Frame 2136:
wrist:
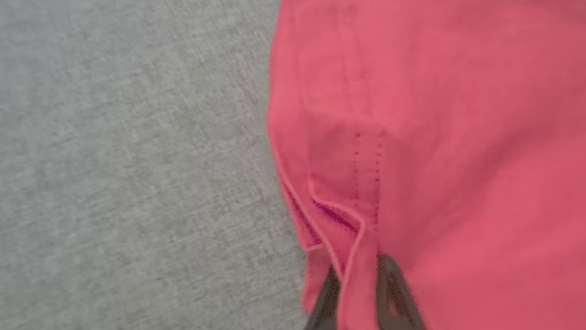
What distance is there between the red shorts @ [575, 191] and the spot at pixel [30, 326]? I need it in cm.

14

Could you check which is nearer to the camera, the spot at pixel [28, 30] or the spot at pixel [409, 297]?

spot at pixel [409, 297]

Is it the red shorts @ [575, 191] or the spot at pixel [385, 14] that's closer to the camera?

red shorts @ [575, 191]

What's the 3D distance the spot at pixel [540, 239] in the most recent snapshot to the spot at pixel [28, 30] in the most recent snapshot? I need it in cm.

17

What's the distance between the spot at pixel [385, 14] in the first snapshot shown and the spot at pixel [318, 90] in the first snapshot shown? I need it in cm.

4

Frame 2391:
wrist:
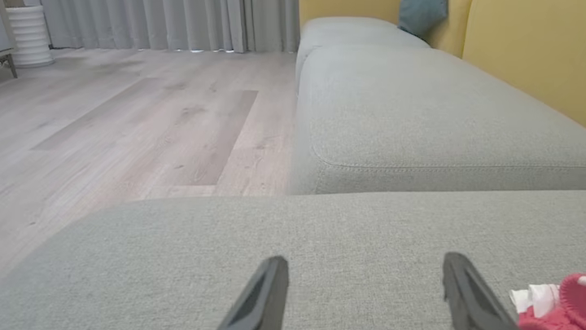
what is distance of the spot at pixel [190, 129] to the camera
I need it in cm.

181

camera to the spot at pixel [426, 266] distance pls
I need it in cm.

28

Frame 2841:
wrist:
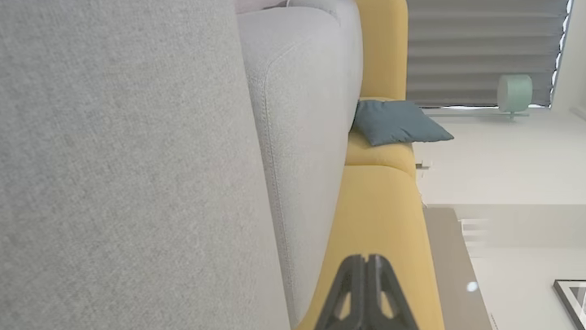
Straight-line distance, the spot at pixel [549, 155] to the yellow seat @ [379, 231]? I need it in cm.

198

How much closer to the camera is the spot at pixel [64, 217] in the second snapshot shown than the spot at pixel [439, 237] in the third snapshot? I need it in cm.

59

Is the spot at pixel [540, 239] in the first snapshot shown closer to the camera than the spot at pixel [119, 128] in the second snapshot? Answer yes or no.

Yes.

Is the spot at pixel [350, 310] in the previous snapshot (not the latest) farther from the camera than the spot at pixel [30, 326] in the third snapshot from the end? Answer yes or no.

Yes.

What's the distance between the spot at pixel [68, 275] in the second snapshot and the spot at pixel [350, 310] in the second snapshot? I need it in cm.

22

